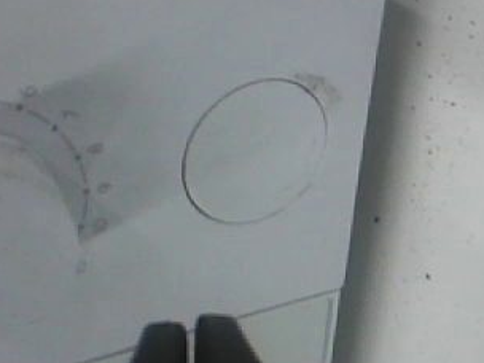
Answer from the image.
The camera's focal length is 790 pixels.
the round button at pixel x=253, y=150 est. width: 3.3 cm
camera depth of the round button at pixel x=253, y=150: 16.3 cm
